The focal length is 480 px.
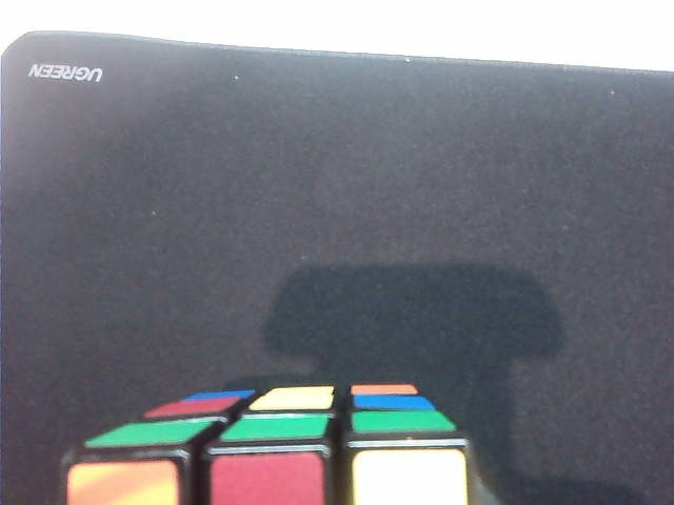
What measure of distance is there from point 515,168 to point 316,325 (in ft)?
0.262

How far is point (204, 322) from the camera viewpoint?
0.153 meters

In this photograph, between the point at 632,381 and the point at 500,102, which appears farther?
the point at 500,102

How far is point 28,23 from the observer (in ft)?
0.742

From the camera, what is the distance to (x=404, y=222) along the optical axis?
0.501 feet

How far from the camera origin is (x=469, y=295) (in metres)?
0.141

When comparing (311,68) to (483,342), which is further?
(311,68)

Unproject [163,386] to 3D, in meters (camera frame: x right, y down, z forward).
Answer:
(-0.055, 0.042, 0.148)

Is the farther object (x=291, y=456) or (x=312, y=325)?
(x=312, y=325)

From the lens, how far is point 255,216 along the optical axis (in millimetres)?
163

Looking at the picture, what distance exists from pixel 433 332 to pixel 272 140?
8.9 centimetres

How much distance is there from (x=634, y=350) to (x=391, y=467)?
9.3 cm

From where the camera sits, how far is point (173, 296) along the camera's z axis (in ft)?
0.518

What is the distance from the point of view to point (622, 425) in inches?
4.84

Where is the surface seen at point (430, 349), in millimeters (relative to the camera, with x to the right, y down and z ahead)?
(25, 28, 138)

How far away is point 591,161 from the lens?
14.9cm

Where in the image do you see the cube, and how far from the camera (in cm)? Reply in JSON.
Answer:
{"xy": [268, 452], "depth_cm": 6.8}

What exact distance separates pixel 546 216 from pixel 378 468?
0.104 meters
